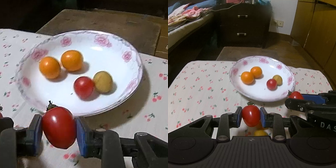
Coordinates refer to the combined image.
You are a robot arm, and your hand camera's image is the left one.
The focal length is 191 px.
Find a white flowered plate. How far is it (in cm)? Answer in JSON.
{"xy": [107, 39], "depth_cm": 31.8}
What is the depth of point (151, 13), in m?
0.916
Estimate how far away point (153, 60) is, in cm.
29.1
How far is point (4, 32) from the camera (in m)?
0.458
